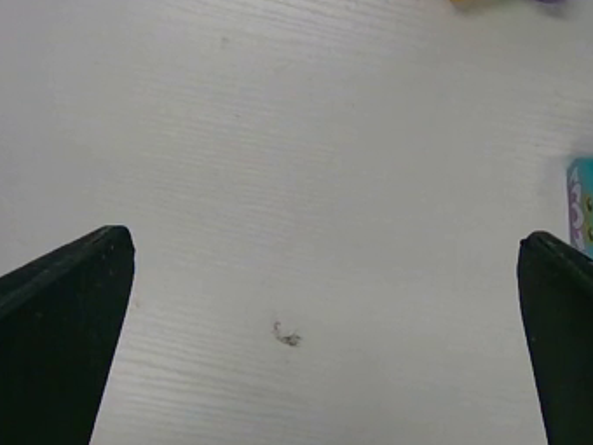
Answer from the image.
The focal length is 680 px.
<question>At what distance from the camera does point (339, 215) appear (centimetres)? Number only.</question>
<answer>36.9</answer>
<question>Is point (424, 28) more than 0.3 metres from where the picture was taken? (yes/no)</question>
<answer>Yes</answer>
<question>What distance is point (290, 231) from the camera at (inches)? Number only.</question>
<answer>14.6</answer>
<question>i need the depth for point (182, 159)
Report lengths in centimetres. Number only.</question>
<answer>36.7</answer>
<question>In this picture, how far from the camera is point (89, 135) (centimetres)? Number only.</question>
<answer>36.7</answer>
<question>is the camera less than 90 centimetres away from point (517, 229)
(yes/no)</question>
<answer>Yes</answer>
